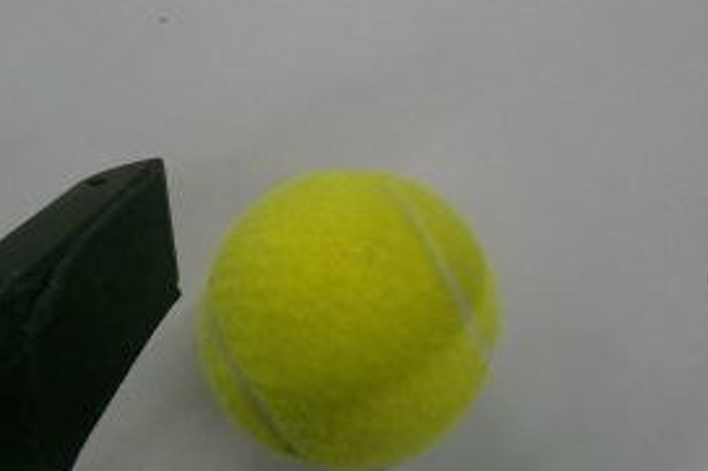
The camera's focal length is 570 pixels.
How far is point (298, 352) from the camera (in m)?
0.10
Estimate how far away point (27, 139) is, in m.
0.16
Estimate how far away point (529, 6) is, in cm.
22.5
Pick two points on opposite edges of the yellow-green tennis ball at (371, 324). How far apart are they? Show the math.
Physical span ~ 6.0 cm
Edge pixels: (209, 277), (488, 359)
Apparent span = sqrt((488 - 209)**2 + (359 - 277)**2) = 291 px
